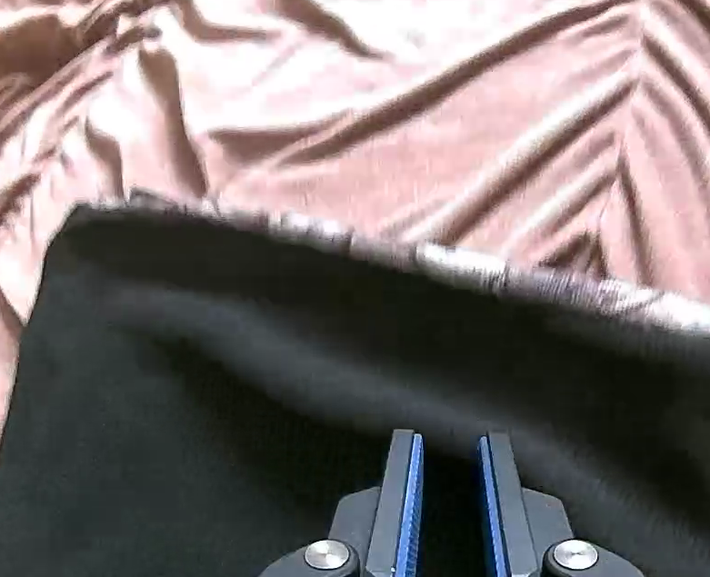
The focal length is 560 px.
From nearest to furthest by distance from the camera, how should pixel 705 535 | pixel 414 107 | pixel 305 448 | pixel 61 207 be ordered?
pixel 705 535 → pixel 305 448 → pixel 414 107 → pixel 61 207

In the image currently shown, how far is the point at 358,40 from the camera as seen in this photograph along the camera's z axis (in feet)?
0.907

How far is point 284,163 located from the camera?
26.0 centimetres

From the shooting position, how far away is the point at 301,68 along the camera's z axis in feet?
0.940

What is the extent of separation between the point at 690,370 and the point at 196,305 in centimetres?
16.6

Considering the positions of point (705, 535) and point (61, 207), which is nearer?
point (705, 535)

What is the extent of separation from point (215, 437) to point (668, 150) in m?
0.192

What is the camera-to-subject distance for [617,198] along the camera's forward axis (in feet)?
0.629

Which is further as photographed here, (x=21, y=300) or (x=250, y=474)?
(x=21, y=300)

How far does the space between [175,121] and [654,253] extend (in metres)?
0.267

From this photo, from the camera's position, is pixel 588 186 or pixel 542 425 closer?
pixel 542 425

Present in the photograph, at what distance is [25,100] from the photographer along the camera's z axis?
1.579 feet

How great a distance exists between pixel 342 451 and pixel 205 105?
8.77 inches

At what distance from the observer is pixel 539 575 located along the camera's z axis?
7.3 cm

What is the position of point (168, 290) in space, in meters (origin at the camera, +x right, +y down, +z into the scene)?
(-0.075, 0.000, 0.220)

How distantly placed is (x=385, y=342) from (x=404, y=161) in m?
0.095

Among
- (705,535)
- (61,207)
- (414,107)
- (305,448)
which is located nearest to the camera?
(705,535)

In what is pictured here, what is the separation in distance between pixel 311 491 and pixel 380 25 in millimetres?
231

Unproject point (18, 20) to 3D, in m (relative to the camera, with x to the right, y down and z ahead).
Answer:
(-0.371, -0.280, 0.481)

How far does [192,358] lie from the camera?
0.196m

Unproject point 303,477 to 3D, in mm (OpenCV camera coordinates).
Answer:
(-16, 53, 155)

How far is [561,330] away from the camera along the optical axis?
0.483 ft

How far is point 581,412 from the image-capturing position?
138mm
